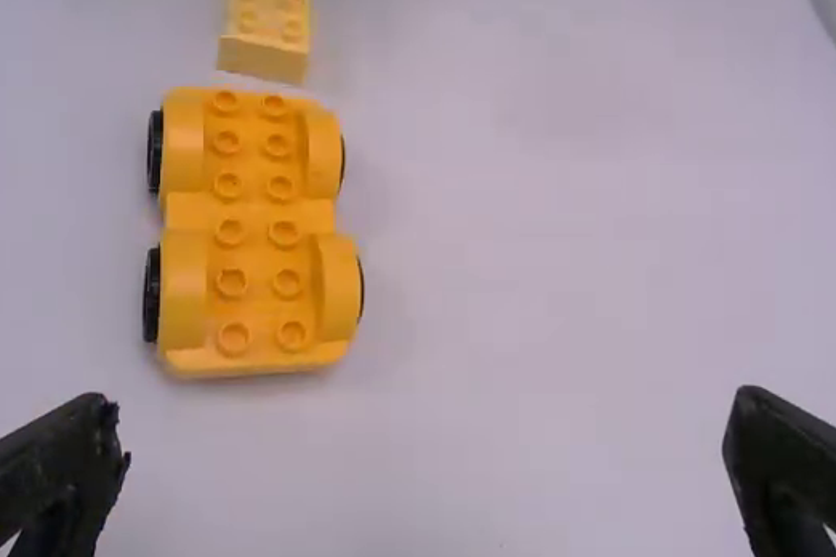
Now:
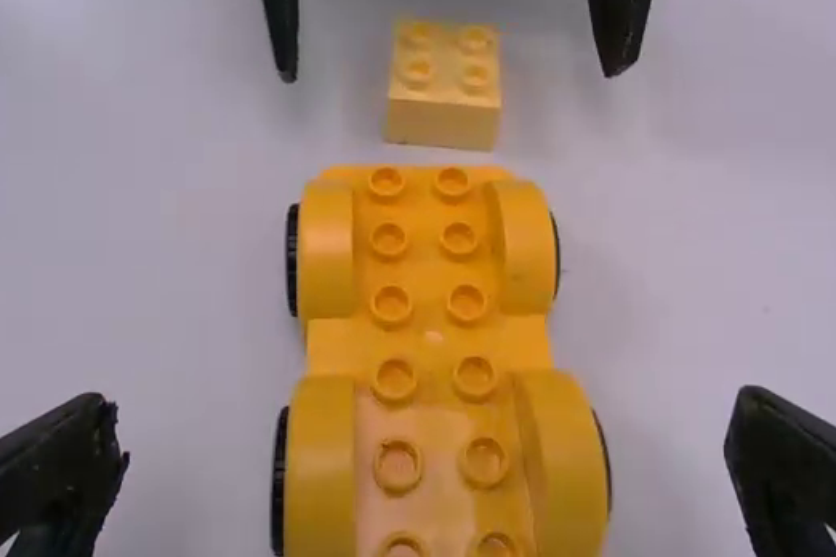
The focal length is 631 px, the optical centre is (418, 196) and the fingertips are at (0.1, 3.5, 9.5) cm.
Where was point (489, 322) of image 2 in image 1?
[295, 201]
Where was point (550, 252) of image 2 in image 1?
[338, 160]
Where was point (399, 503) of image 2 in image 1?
[232, 305]
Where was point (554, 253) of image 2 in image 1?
[341, 161]
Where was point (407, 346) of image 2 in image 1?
[239, 212]
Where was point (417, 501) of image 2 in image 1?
[243, 304]
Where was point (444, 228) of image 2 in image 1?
[267, 137]
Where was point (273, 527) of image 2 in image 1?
[148, 321]
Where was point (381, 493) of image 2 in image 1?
[221, 300]
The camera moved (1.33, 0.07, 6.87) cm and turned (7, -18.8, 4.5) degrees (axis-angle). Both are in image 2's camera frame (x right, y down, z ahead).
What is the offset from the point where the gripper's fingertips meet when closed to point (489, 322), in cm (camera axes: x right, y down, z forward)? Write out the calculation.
In image 1: (295, 201)
Lens distortion: small
Without the rotation = (295, 201) rotated by (-7, 18.8, -4.5) degrees = (508, 280)
Parallax in y = 280 - 322 = -42 px
Pixels from centre = 280 - 196 = 84 px
Depth = (focal length * move down - pixels from centre * move ahead) / parallax = (631 * 0.07 - 84 * 6.87) / (-42) = (44.17 - 577.08) / (-42) = -532.91 / (-42) = 12.7 cm
Right of the camera = (x - centre x) * depth / focal length = (489 - 418) * 12.7 / 631 = 1.4 cm
Down from the camera = (y - centre y) * depth / focal length = (322 - 196) * 12.7 / 631 = 2.5 cm
Offset = (right, down, depth) - fingertips = (1.4, 2.5, 12.7) - (0.1, 3.5, 9.5) = (1.3, -1.0, 3.2) cm
Would closing now pinch that exact spot? no
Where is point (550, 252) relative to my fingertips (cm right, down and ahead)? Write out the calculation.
In image 1: (338, 160)
Lens distortion: small
Without the rotation = (338, 160) rotated by (-7, 18.8, -4.5) degrees = (548, 236)
Parallax in y = 236 - 252 = -16 px
Pixels from centre = 236 - 196 = 40 px
Depth = (focal length * move down - pixels from centre * move ahead) / parallax = (631 * 0.07 - 40 * 6.87) / (-16) = (44.17 - 274.8) / (-16) = -230.63 / (-16) = 14.4 cm
Right of the camera = (x - centre x) * depth / focal length = (550 - 418) * 14.4 / 631 = 3.0 cm
Down from the camera = (y - centre y) * depth / focal length = (252 - 196) * 14.4 / 631 = 1.3 cm
Offset = (right, down, depth) - fingertips = (3.0, 1.3, 14.4) - (0.1, 3.5, 9.5) = (2.9, -2.2, 4.9) cm
Would closing now pinch that exact spot? no
